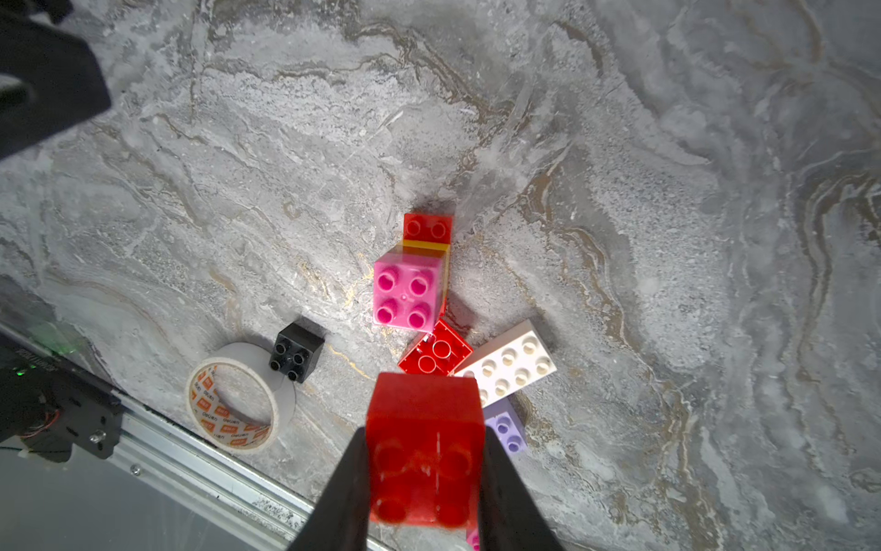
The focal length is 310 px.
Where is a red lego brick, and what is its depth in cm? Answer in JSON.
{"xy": [426, 429], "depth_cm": 8.1}
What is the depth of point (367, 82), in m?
0.203
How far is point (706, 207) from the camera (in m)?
0.188
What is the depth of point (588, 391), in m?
0.228
